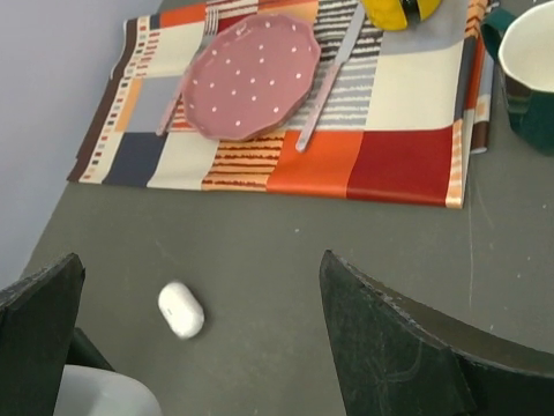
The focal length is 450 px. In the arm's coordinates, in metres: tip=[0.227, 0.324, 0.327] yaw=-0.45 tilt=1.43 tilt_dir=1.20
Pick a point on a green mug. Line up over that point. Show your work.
Green mug: pixel (537, 45)
Spot straight below the gripper: (390, 388)
Error right in the image ≈ 0.172 m
Error up in the image ≈ 0.216 m
Image right, in the arm's axes = (cos(yaw), sin(yaw)) = (cos(-0.45), sin(-0.45)) = (0.900, -0.435)
Image up, in the arm's axes = (-sin(yaw), cos(yaw)) = (0.435, 0.900)
Move = error right * image right + error up * image up = 0.172 * (0.900, -0.435) + 0.216 * (0.435, 0.900) = (0.249, 0.120) m
New position = tip + move = (0.227, 0.324) + (0.249, 0.120) = (0.476, 0.444) m
Distance to move = sqrt(0.249^2 + 0.120^2) = 0.276 m
Lined up already (within 0.02 m)? 0.276 >= 0.02, so no
